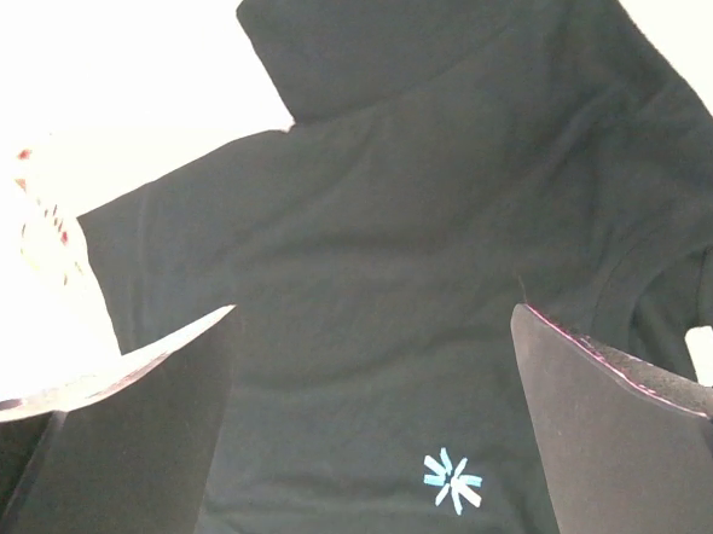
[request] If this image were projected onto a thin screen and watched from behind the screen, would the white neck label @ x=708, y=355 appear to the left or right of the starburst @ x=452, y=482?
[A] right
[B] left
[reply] B
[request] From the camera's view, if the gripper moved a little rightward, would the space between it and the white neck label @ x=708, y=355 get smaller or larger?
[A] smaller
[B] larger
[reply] A
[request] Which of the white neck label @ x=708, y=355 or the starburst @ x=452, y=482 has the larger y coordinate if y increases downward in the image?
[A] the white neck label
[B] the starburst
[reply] B
